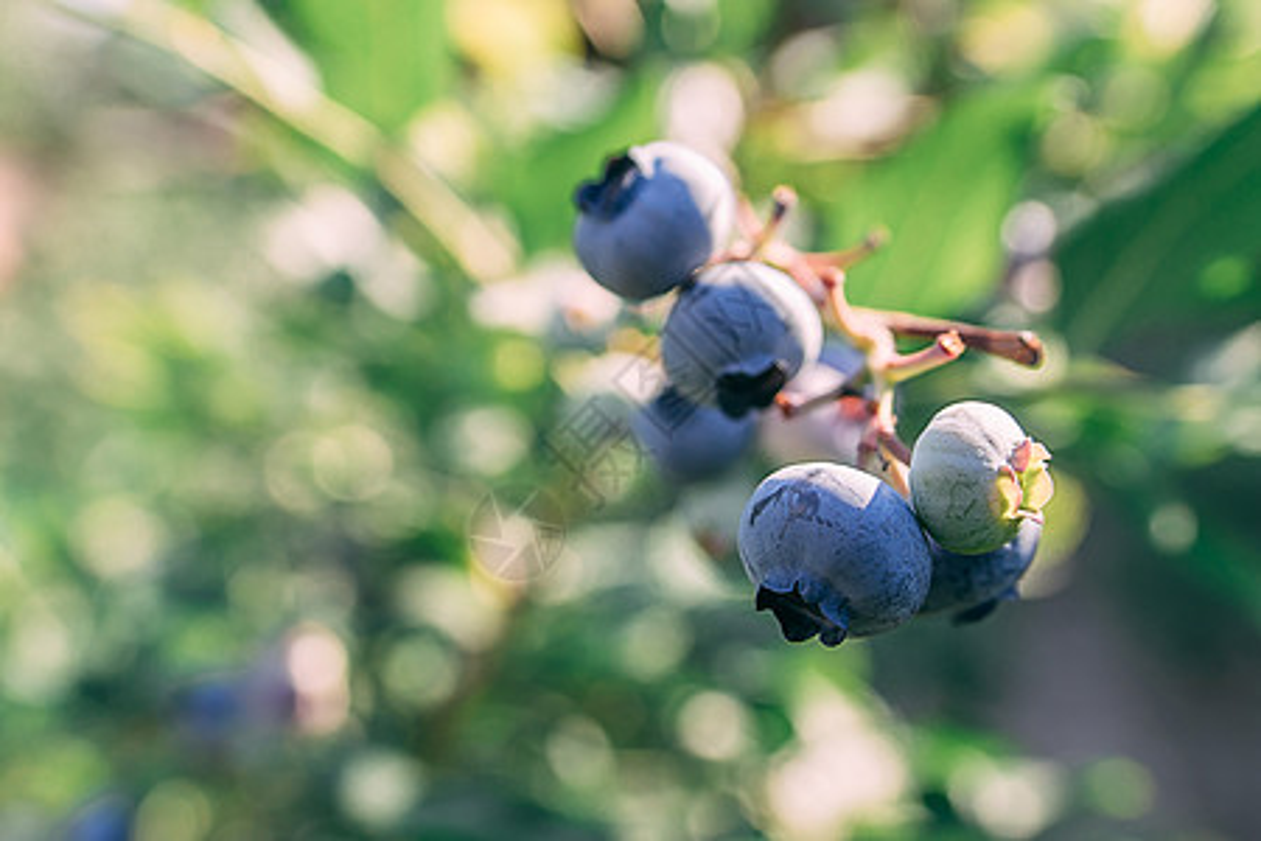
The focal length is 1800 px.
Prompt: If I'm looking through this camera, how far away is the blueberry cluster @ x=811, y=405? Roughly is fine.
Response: 16 centimetres

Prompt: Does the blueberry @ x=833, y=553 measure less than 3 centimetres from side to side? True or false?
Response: True

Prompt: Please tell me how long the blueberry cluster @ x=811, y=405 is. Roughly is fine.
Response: 5 centimetres

